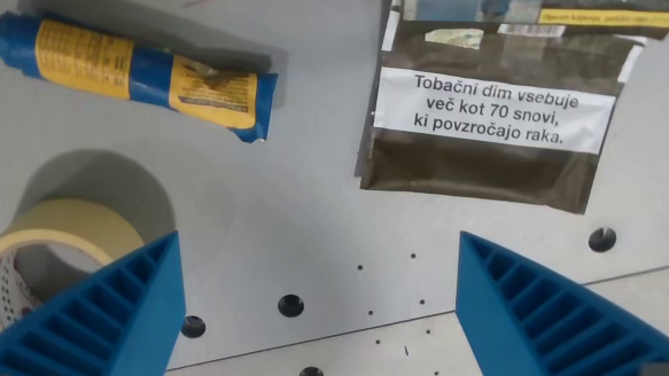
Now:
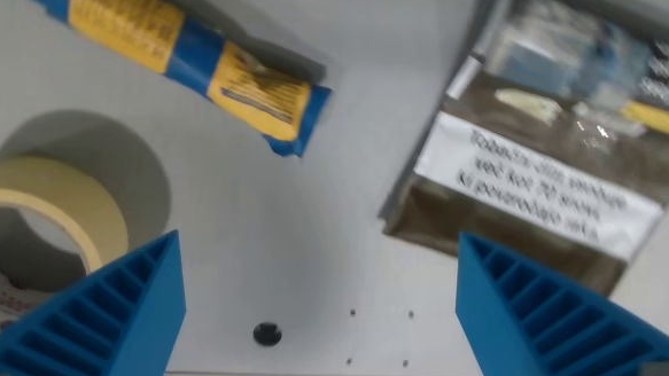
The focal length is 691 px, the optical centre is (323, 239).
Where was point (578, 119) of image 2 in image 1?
[506, 39]
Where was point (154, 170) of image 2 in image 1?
[151, 185]
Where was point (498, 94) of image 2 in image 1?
[427, 37]
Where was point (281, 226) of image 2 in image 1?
[273, 206]
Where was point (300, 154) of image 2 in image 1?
[264, 137]
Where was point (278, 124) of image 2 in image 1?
[237, 115]
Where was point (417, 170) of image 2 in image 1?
[376, 124]
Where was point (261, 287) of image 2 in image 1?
[272, 264]
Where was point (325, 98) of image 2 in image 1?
[273, 82]
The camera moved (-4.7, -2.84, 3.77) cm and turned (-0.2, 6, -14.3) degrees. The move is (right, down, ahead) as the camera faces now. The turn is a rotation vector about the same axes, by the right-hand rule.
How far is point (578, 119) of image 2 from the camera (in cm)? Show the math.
Match in image 1: (506, 39)
Lens distortion: small
Corrected for the turn = (506, 39) rotated by (0.2, -6, 14.3) degrees = (474, 83)
Shift in x = 474 - 578 = -104 px
Pixels from centre = 474 - 323 = 151 px
Depth = (focal length · move right - pixels from centre · move ahead) / shift = (691 · (-4.7) - 151 · 3.77) / (-104) = (-3247.7 - 569.27) / (-104) = -3816.97 / (-104) = 36.7 cm
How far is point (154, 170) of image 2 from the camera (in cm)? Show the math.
Match in image 1: (151, 185)
Lens distortion: small
Corrected for the turn = (151, 185) rotated by (0.2, -6, 14.3) degrees = (92, 130)
Shift in x = 92 - 154 = -62 px
Pixels from centre = 92 - 323 = -231 px
Depth = (focal length · move right - pixels from centre · move ahead) / shift = (691 · (-4.7) - (-231) · 3.77) / (-62) = (-3247.7 - (-870.87)) / (-62) = -2376.83 / (-62) = 38.3 cm
